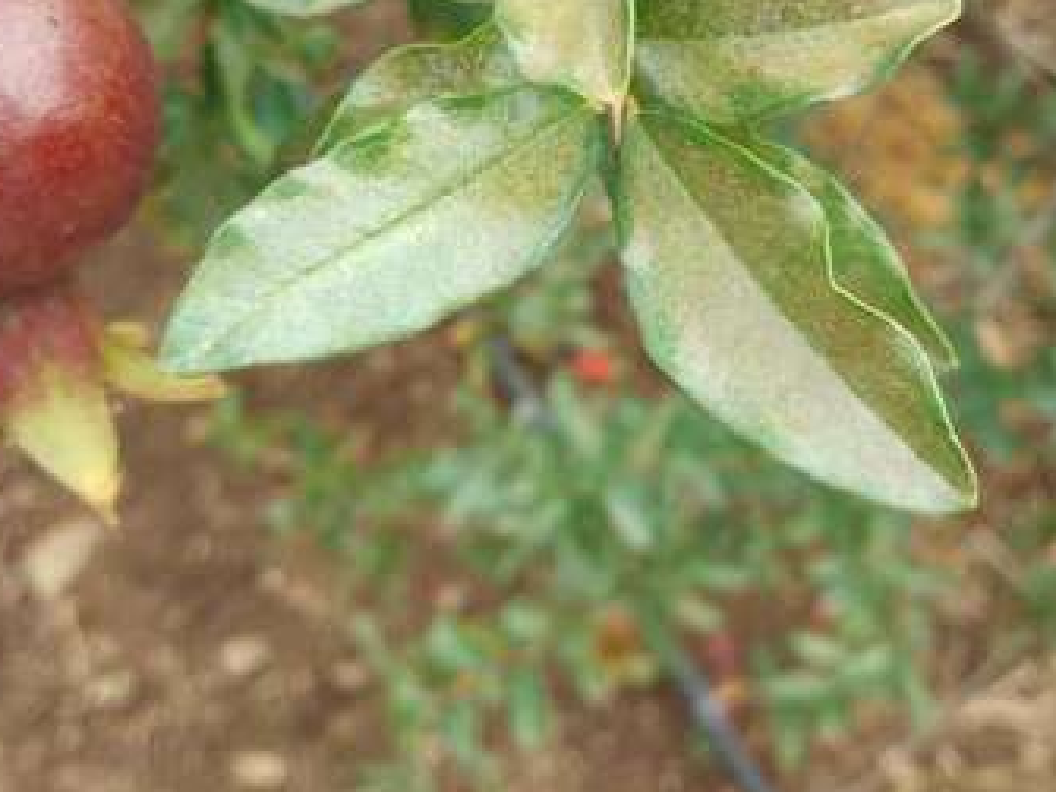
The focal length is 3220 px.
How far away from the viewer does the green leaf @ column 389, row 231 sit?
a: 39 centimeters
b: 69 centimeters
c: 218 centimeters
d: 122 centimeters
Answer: a
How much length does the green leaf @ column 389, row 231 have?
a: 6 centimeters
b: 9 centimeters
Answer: a
